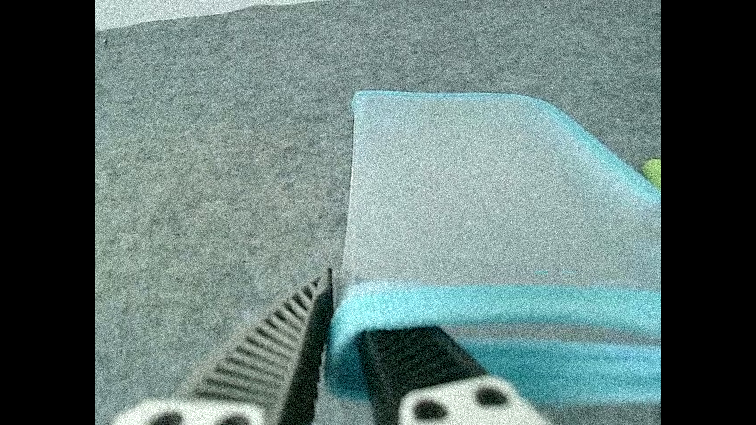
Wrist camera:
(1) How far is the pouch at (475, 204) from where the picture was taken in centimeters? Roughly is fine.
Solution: 21
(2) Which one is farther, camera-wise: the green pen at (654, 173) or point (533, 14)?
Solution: point (533, 14)
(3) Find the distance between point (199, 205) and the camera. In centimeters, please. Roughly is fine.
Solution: 26
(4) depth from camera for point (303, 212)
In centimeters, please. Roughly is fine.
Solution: 24
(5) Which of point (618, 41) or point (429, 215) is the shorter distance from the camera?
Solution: point (429, 215)
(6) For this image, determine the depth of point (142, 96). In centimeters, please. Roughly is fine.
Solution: 33
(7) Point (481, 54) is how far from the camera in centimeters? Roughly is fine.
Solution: 32
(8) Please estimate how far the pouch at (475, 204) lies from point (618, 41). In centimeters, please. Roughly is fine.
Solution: 21
